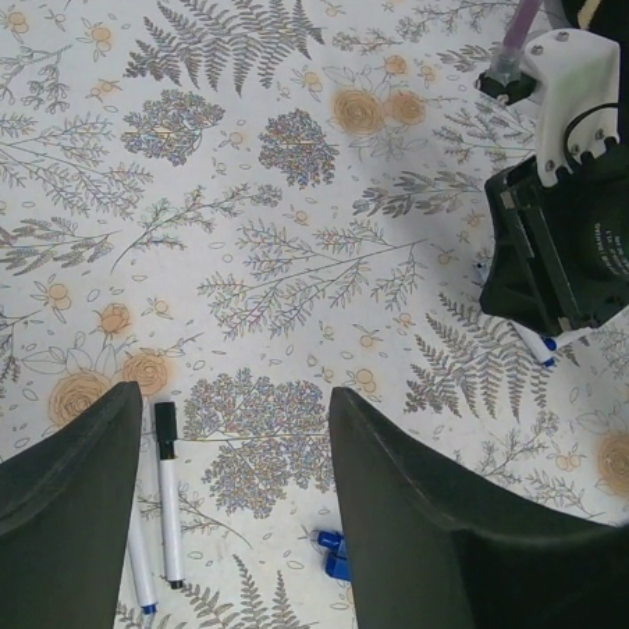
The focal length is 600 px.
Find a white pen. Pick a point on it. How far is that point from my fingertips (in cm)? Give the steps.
Where the fingertips would meet: pixel (239, 397), depth ≈ 14.9 cm
White pen: pixel (164, 409), depth ≈ 35.2 cm
Forward = object depth - fingertip depth = 35.2 - 14.9 = 20.3 cm
Right of the fingertips ≈ -4.6 cm
Down from the fingertips ≈ 3.3 cm
Total distance = sqrt(forward^2 + right^2 + down^2) = sqrt(20.3^2 + (-4.6)^2 + 3.3^2) = 21.1 cm
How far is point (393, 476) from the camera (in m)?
0.088
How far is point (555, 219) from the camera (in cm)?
31.0
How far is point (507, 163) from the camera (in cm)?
46.1
